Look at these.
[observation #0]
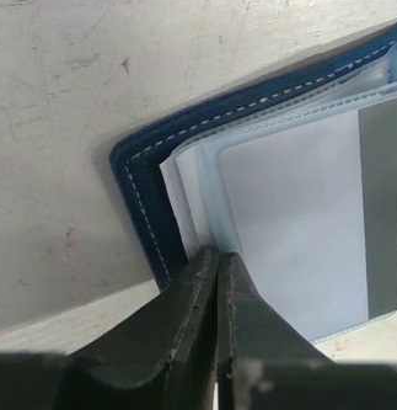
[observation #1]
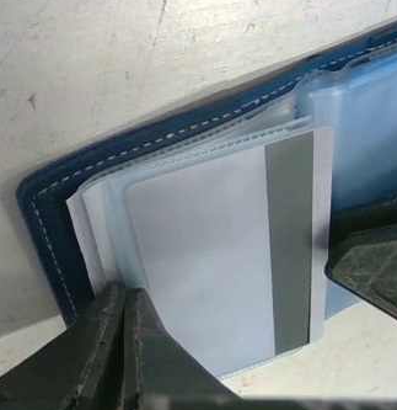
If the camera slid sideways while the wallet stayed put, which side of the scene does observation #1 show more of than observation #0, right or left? right
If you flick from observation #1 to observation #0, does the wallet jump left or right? right
